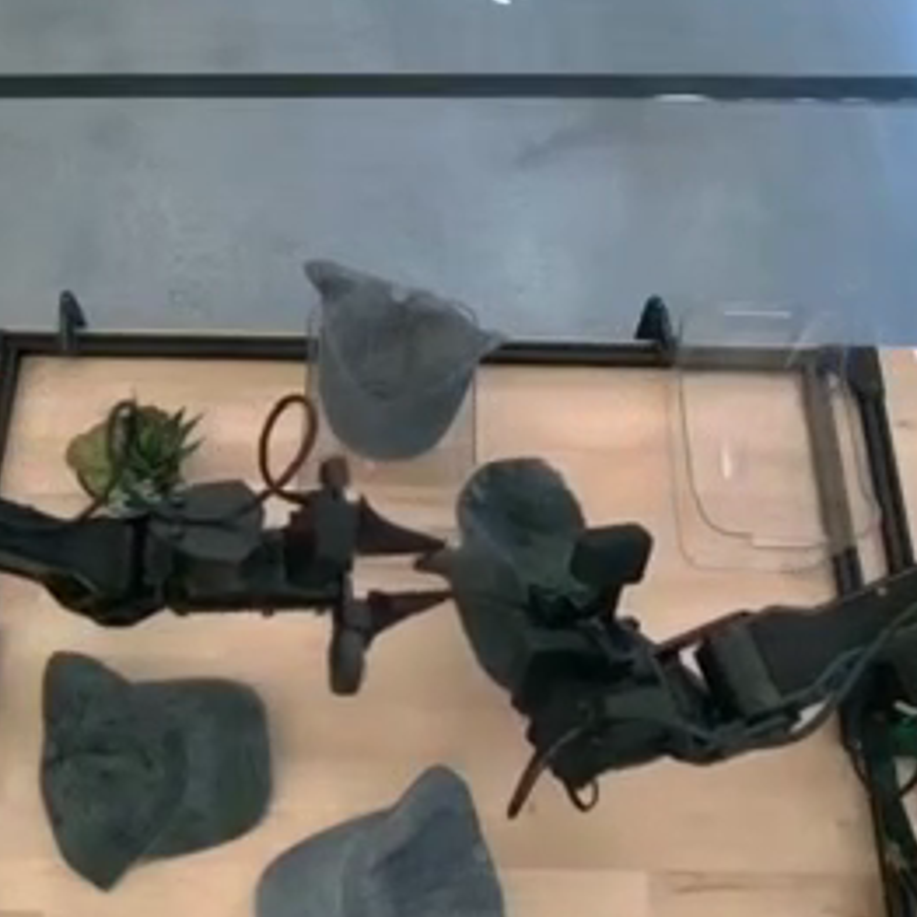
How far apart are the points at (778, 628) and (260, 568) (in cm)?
36.4
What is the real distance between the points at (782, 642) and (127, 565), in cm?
45.4
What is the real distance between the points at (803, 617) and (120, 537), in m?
0.474
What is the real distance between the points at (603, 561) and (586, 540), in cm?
2.0
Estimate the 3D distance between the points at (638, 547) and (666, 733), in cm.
14.5
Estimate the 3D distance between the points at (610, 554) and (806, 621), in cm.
14.7
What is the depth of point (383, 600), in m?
0.835
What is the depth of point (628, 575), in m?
0.817
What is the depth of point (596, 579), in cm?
80.3
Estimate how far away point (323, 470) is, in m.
0.874
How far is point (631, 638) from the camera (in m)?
0.809
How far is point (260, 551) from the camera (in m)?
0.832
